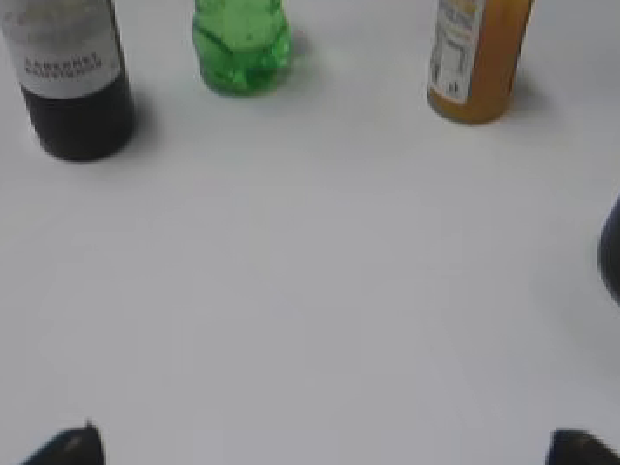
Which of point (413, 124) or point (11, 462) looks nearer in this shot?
point (11, 462)

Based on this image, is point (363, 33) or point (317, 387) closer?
point (317, 387)

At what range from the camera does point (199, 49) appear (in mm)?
591

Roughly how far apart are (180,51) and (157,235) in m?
0.179

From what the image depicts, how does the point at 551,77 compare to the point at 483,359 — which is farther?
the point at 551,77

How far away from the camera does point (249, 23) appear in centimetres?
56.3

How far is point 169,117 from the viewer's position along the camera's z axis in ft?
1.900

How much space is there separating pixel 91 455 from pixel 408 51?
1.790ft

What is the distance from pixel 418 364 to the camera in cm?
44.3

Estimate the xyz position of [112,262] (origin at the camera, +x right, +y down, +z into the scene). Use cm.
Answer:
(-11.5, 1.7, 49.5)

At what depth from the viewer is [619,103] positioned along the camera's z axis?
0.578 m

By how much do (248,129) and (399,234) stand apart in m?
0.133

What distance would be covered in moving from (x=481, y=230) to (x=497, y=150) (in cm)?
7.2

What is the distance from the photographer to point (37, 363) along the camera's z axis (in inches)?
17.67

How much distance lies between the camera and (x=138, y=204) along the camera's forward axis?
0.525 meters

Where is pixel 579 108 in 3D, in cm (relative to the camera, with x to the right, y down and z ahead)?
(17.9, -8.2, 57.5)

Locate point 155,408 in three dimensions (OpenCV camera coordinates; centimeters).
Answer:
(-7.8, 8.9, 42.9)

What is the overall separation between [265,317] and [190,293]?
0.152 feet

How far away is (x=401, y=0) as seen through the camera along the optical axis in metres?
0.665

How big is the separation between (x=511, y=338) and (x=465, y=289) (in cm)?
3.9

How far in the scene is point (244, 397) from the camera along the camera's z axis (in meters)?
0.432
